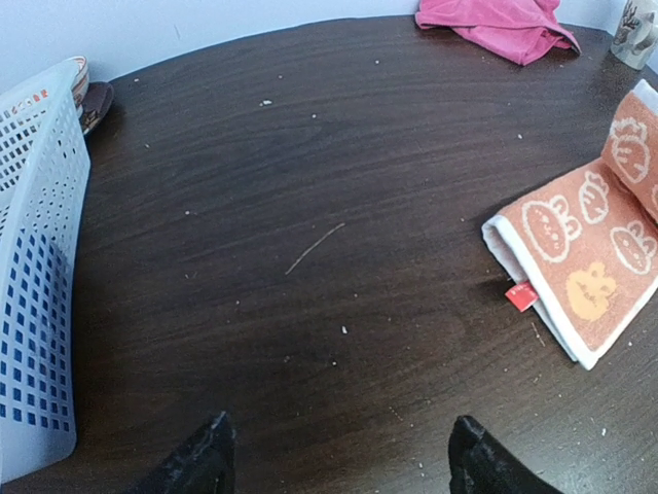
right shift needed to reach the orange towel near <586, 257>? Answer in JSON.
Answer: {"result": true}
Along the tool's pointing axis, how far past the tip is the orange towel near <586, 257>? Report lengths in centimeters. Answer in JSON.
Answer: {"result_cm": 13.9}
